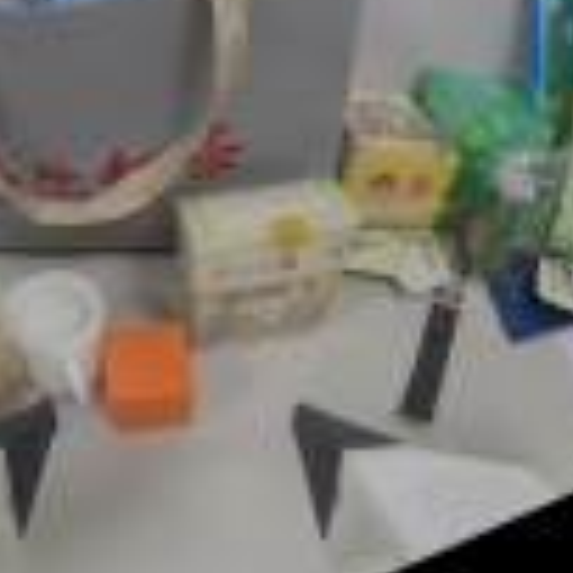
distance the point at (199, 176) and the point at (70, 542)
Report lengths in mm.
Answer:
roughly 241mm
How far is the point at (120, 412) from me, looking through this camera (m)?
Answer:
roughly 0.27m
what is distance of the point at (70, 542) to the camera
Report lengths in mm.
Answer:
roughly 237mm
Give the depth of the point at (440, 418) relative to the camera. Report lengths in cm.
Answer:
roughly 33cm
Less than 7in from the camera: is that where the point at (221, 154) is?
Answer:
nope
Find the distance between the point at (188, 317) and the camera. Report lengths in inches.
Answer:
roughly 12in
